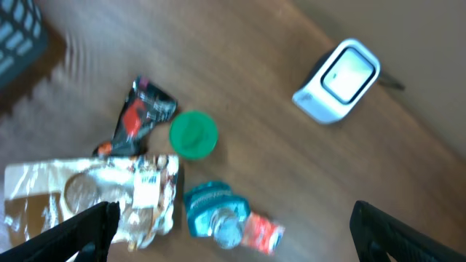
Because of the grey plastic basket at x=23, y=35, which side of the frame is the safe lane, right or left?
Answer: Right
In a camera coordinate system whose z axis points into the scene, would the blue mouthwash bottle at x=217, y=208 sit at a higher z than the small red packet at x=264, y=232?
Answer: No
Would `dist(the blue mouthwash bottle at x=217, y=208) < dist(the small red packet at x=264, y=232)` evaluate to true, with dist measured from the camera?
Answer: Yes
